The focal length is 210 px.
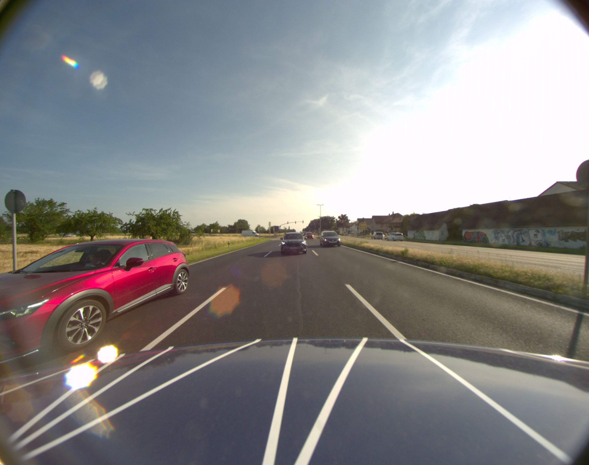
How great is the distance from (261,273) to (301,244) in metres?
8.00

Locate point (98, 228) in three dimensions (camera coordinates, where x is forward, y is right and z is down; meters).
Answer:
(30.76, -29.32, -1.02)

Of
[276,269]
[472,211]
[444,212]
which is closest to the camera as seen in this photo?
[276,269]

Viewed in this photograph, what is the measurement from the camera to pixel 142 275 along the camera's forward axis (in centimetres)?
420

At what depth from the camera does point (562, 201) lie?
79.1 feet

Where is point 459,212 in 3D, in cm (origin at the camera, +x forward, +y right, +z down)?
(4008, 3182, -430)

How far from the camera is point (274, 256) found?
590 inches

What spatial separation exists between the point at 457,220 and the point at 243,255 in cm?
4305

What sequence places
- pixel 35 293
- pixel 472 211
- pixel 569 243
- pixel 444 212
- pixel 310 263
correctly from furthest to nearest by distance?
pixel 444 212 → pixel 472 211 → pixel 569 243 → pixel 310 263 → pixel 35 293

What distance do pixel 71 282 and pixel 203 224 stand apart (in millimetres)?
32574

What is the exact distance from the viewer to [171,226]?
29.7 meters

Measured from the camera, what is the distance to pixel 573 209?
22.6 metres

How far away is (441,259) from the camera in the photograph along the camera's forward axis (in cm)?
856

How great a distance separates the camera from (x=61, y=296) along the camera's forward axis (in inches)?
111

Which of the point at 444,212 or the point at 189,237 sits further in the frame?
the point at 444,212

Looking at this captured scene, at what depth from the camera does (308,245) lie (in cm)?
2567

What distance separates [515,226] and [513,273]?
31.1 m

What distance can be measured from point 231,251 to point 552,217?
35.9 metres

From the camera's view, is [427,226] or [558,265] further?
[427,226]

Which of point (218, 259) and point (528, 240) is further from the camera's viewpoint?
point (528, 240)

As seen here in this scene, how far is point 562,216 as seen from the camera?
23002 millimetres

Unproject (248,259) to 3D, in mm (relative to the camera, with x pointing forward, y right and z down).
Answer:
(13391, -3048, 1624)

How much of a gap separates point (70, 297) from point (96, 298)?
281 mm
